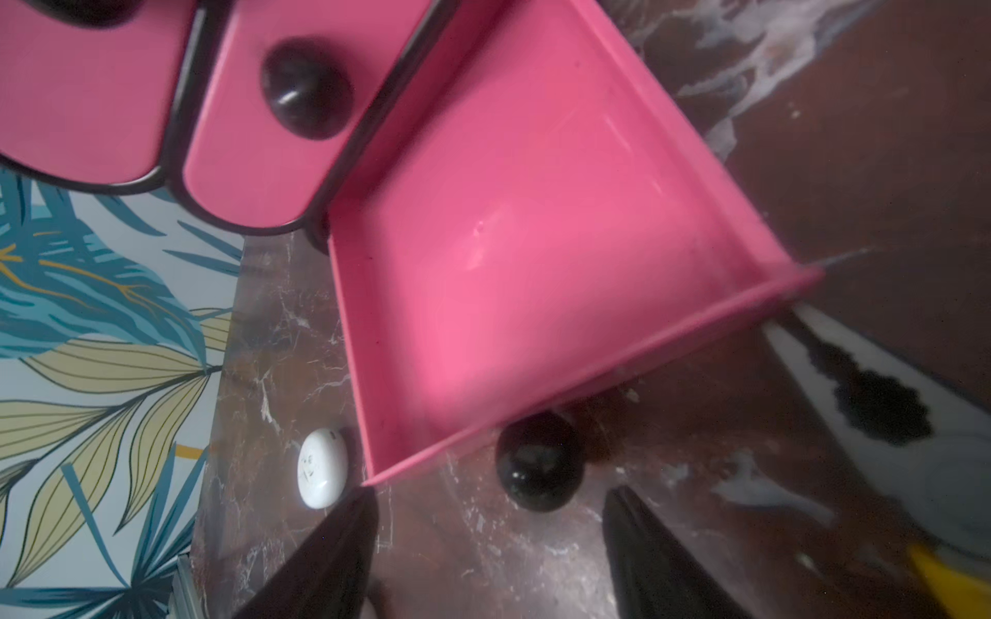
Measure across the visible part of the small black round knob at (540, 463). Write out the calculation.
Physical size ≈ 2.9 cm
Edges: (499, 479), (581, 448)
Apparent size = sqrt((581 - 499)^2 + (479 - 448)^2) = 88 px
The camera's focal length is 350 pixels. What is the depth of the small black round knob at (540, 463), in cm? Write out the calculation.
Depth = focal length * physical size / apparent size = 350 * 2.9 / 88 = 11.5 cm
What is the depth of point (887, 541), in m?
0.083
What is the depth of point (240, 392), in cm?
44.9
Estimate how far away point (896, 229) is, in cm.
8.9
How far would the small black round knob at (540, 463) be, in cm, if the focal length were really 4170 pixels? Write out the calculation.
Depth = focal length * physical size / apparent size = 4170 * 2.9 / 88 = 137.4 cm
